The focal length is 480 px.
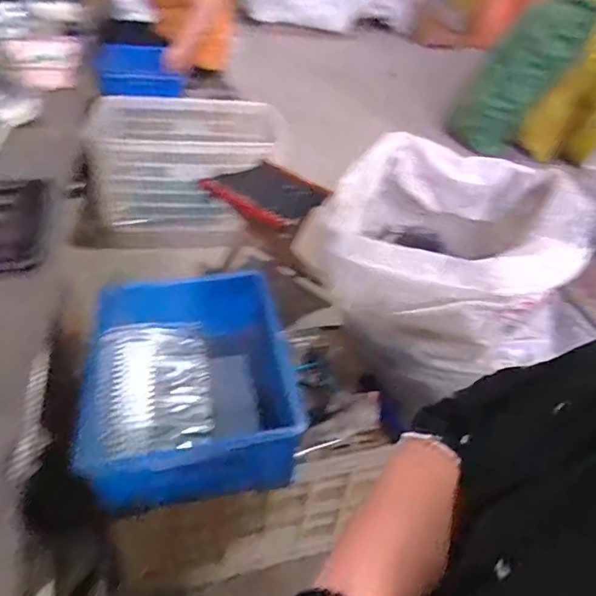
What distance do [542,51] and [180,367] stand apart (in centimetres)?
225.6

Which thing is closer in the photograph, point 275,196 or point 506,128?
point 275,196

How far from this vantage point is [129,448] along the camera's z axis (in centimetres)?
63.6

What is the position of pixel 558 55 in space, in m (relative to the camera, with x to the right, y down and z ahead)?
(1.202, -1.120, 2.212)

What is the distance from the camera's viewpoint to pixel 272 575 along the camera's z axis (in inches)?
31.90

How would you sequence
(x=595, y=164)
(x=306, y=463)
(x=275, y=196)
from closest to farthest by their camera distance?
(x=306, y=463) → (x=595, y=164) → (x=275, y=196)

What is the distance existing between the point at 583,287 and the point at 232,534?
685 mm

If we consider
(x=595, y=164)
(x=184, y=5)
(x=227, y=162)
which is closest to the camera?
(x=595, y=164)

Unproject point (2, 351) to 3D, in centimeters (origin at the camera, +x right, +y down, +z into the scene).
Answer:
(-22.8, 4.2, 37.0)

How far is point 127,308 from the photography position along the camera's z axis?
776mm

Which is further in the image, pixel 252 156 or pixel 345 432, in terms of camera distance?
pixel 252 156

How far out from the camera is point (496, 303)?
62.6 cm

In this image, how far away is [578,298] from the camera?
77.8cm

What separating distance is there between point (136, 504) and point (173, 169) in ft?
3.90

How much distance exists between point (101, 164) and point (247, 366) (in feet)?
3.55

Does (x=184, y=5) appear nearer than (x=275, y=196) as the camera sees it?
No

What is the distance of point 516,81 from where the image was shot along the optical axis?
7.384 feet

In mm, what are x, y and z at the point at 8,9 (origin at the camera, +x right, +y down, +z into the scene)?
(-803, -802, 1330)

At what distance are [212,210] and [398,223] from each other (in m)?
0.87

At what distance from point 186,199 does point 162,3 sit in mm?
1340

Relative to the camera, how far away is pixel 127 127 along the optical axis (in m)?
1.66

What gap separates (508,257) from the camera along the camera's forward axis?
65.3 cm

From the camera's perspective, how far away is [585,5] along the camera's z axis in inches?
78.41
